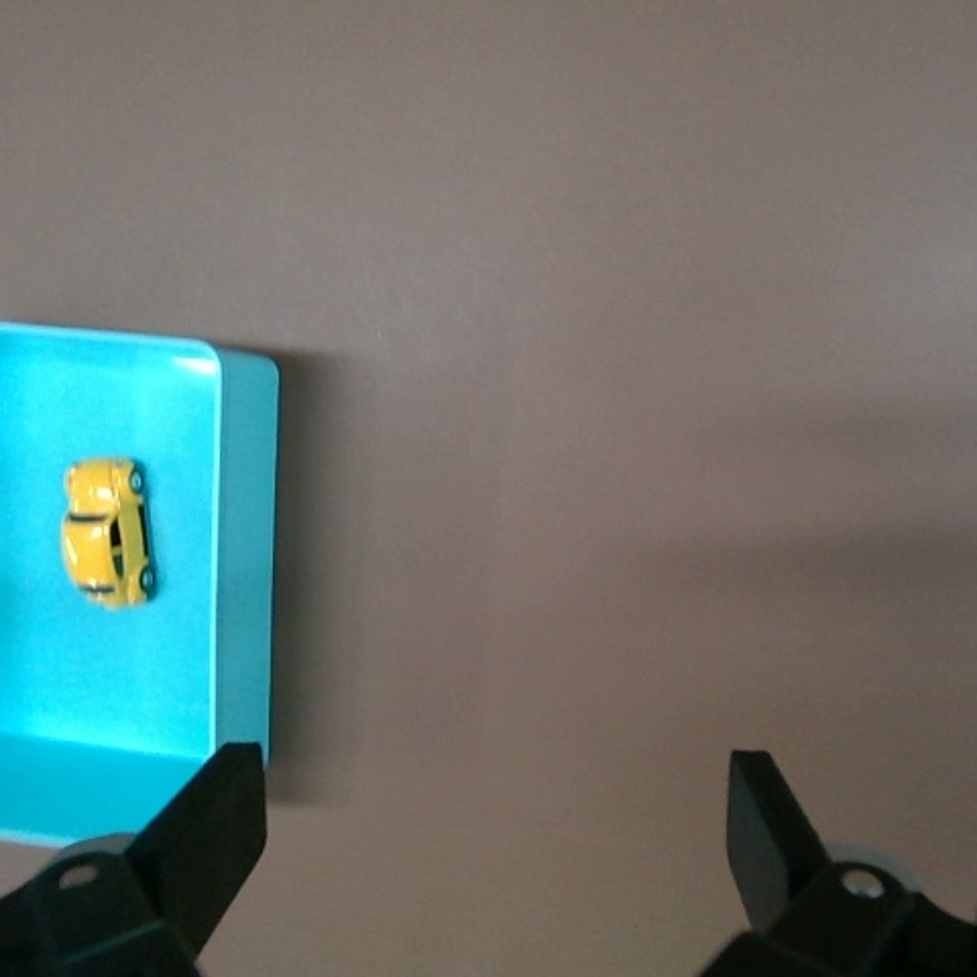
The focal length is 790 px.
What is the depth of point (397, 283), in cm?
51.3
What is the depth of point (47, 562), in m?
0.570
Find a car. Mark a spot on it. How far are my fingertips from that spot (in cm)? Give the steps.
Where the fingertips would meet: pixel (498, 795), depth ≈ 16.4 cm
Car: pixel (106, 534), depth ≈ 52.2 cm
Forward = object depth - fingertip depth = 52.2 - 16.4 = 35.8 cm
Right of the fingertips ≈ -28.3 cm
Down from the fingertips ≈ -3.8 cm
Straight-line distance = sqrt(forward^2 + right^2 + down^2) = sqrt(35.8^2 + (-28.3)^2 + (-3.8)^2) = 45.8 cm
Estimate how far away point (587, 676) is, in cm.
54.9
